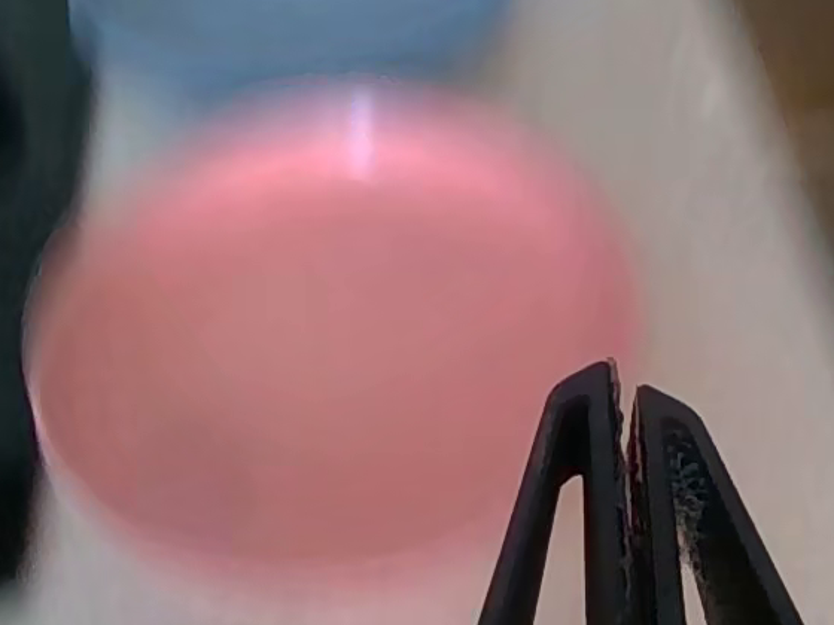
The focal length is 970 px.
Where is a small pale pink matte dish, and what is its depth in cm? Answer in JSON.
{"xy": [316, 320], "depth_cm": 37.1}
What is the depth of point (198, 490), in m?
0.33
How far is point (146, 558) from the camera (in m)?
0.30
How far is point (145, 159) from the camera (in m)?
0.41
